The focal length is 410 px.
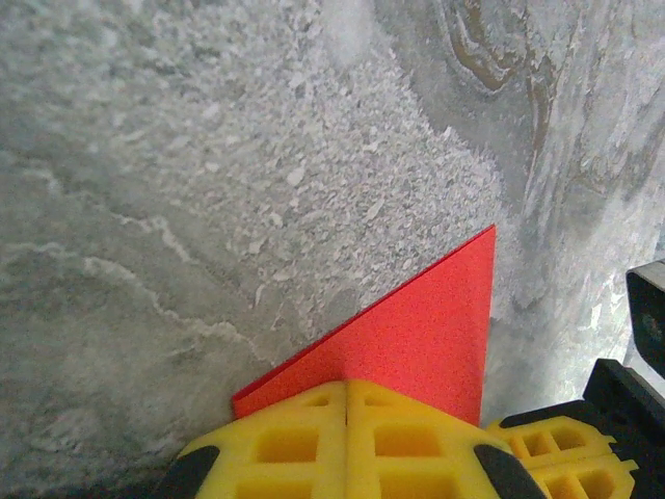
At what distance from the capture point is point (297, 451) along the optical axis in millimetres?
72

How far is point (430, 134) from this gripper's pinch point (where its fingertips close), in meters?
0.065

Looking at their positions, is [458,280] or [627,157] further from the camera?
[627,157]

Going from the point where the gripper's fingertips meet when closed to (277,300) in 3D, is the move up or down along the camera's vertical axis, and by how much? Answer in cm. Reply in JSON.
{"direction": "up", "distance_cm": 2.6}

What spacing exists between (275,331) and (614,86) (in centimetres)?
20.2

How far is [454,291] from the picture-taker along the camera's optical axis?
0.398 ft

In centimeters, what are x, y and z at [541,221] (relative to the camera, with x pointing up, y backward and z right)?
(1.1, -16.2, 8.2)

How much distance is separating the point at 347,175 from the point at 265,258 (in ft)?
0.075

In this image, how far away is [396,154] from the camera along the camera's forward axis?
0.285 ft

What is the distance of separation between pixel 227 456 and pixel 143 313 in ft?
0.082

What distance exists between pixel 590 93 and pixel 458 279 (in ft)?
0.361

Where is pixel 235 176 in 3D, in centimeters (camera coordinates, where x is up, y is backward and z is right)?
(1.1, -6.1, -1.5)

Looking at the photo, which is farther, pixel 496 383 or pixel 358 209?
pixel 496 383

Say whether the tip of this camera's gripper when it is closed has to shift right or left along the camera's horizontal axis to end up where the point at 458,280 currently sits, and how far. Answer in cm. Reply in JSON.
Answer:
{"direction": "right", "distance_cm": 3.5}

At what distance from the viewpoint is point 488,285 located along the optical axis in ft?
0.456

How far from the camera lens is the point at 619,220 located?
27.3 centimetres

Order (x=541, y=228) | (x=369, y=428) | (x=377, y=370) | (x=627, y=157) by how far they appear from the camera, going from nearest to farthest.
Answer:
(x=369, y=428) < (x=377, y=370) < (x=541, y=228) < (x=627, y=157)

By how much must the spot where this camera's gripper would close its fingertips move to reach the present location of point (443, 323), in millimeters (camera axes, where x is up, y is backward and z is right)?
(13, -29, 30)

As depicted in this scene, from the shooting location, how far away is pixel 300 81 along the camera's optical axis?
0.065m

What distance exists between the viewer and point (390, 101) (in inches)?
3.20

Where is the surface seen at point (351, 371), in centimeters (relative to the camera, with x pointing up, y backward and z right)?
(-2.8, -9.4, 0.3)

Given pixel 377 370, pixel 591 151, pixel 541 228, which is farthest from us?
pixel 591 151

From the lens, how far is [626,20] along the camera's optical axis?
175 millimetres

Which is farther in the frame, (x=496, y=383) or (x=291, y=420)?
(x=496, y=383)

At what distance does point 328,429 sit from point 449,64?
8.1 centimetres

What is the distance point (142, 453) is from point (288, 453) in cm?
2.4

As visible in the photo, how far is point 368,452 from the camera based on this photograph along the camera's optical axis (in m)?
0.061
